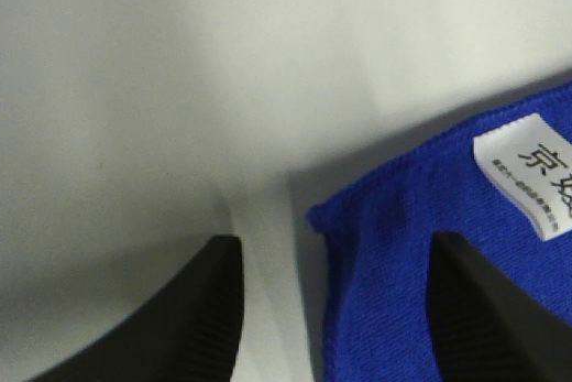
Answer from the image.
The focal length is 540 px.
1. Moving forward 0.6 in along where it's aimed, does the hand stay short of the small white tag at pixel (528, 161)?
Yes
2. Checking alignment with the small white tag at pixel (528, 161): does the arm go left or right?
Right
